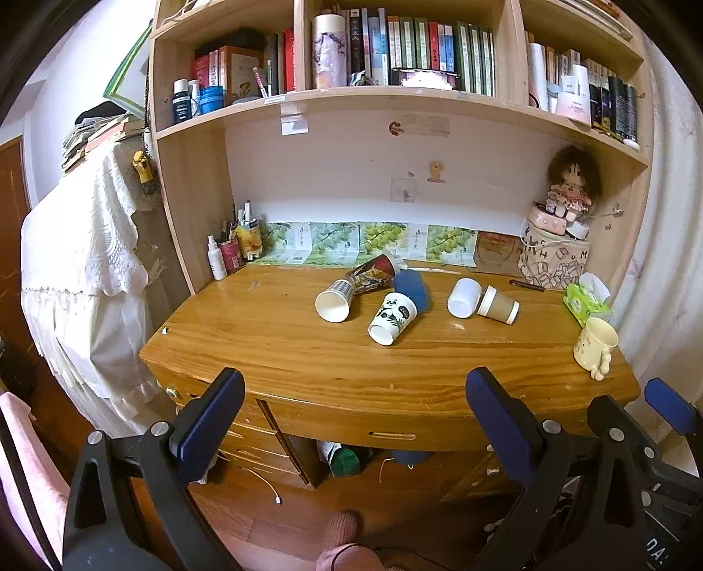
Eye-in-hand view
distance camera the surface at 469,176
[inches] 25.7 in from the camera.
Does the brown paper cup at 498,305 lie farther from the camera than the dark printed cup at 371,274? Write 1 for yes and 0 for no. 0
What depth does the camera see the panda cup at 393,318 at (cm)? Depth: 48.3 cm.
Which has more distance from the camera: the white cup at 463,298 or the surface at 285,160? I think the surface at 285,160.
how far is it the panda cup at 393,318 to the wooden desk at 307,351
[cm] Around 17.1 cm, point to point.
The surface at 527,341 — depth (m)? Its depth is about 0.478 m.
